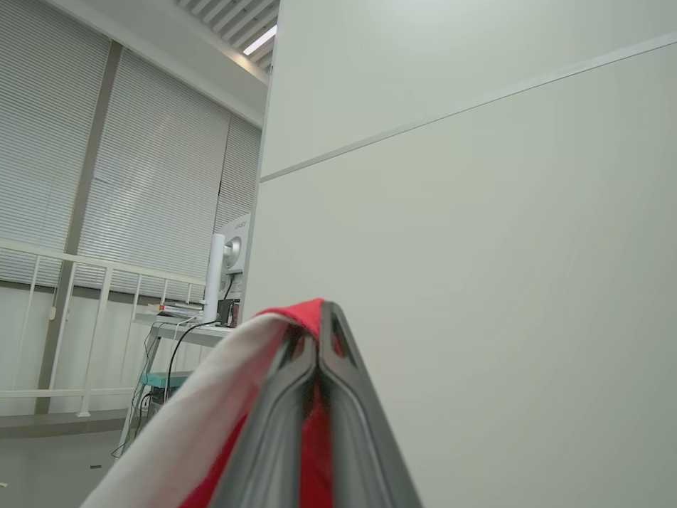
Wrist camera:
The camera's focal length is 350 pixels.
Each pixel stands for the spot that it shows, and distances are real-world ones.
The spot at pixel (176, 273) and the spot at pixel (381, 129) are 82.2 in apart.
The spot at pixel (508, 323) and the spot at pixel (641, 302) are 6.4 in apart.
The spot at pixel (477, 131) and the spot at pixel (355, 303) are 15.5 in apart.
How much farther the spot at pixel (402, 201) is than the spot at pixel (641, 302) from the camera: 10.2 in.
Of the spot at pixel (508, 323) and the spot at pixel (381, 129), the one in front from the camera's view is the spot at pixel (508, 323).
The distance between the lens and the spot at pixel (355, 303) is 29.5 in.
